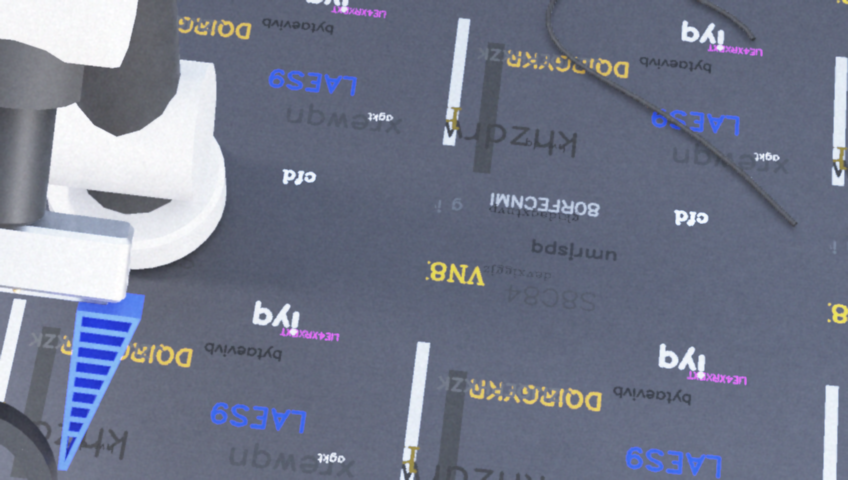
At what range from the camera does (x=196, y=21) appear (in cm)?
207.4

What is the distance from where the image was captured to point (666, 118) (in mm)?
2032

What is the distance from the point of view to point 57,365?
1904 mm

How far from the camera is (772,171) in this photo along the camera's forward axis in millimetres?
2011

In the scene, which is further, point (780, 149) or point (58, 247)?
point (780, 149)

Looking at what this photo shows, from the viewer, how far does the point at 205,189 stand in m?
1.947

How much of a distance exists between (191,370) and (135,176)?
0.148 metres

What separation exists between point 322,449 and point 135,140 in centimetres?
25.6

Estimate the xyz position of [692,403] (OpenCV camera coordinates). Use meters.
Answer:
(0.194, 0.118, 1.900)

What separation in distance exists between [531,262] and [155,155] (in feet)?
0.981

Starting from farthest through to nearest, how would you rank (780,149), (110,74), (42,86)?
(780,149)
(110,74)
(42,86)

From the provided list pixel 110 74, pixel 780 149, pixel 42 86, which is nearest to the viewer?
pixel 42 86

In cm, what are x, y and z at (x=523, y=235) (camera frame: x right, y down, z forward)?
(7.5, -0.3, 197.4)

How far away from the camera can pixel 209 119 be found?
192.2 centimetres

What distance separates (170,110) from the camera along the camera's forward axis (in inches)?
72.95

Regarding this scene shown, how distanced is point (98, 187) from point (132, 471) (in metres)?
0.206

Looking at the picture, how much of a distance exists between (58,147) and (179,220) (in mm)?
118

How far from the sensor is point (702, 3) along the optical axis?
82.43 inches

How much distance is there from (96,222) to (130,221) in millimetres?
479

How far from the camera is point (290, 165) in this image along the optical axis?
2.003m

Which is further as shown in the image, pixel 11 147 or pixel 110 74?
pixel 110 74

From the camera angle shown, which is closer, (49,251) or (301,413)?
(49,251)

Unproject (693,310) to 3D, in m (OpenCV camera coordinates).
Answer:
(0.199, 0.052, 1.942)
